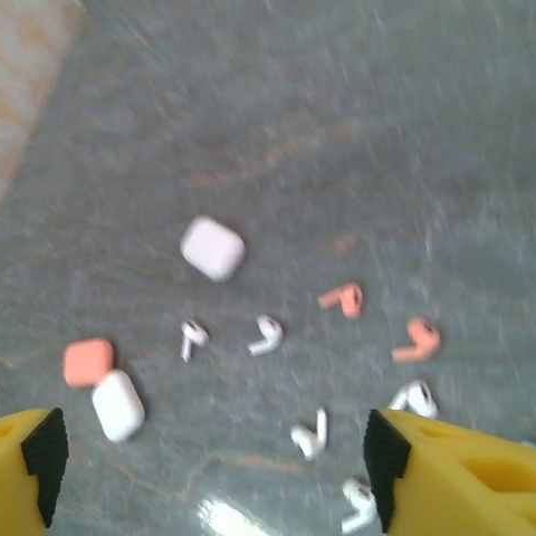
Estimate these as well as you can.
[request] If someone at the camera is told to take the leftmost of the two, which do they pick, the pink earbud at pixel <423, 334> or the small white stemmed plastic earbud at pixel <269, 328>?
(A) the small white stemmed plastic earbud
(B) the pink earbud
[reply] A
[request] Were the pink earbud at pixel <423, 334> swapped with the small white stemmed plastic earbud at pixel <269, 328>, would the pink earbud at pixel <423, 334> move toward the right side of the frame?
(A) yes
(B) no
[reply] B
